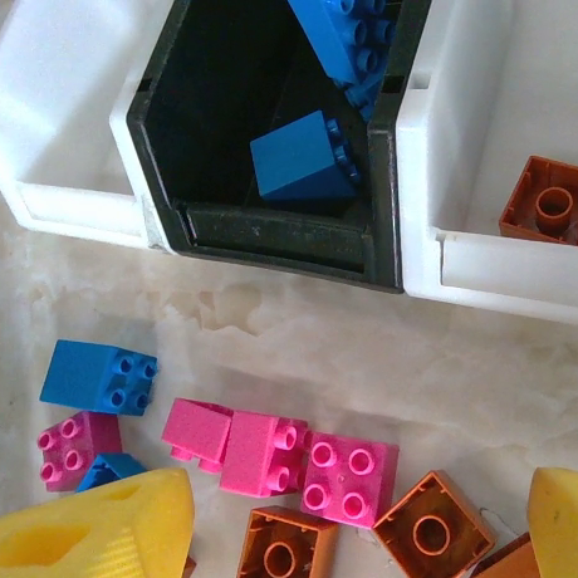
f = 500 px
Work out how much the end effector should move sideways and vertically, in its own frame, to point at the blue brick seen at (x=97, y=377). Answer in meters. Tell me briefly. You'd move 0.124 m to the left and 0.060 m down.
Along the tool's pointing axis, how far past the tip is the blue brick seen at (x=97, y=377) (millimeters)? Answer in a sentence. In the gripper's forward direction, the gap from the tips to the blue brick seen at (x=97, y=377) measures 128 mm.
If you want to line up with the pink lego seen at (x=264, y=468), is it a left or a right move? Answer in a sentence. In the photo, the pink lego seen at (x=264, y=468) is found to the left of the gripper.
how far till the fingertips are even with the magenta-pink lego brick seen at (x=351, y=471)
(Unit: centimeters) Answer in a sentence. The approach-axis offset between the TCP and the magenta-pink lego brick seen at (x=351, y=471) is 7.6 cm.
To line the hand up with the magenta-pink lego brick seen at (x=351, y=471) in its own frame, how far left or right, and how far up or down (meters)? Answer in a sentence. Move the gripper 0.003 m to the left and 0.069 m down.
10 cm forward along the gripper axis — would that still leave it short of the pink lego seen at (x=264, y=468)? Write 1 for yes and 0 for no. 0
